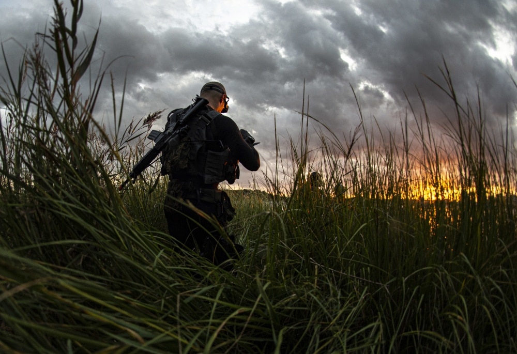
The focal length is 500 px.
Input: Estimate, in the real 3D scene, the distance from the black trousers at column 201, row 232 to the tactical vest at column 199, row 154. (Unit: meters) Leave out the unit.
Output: 0.50
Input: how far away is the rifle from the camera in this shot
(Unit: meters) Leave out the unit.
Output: 3.16
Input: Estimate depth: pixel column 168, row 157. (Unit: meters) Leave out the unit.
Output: 3.12
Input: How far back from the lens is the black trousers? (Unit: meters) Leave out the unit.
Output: 3.22
